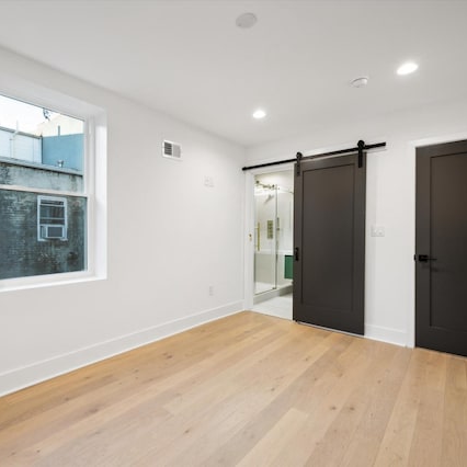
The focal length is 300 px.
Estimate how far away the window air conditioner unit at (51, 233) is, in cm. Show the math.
Opposite edges: (40, 232), (66, 233)
Real size ≈ 23.7 cm
Size in pixels = √((66 - 40)² + (233 - 232)²) = 26 px
Depth = focal length × real size / size in pixels = 300 × 23.7 / 26 = 273.5 cm
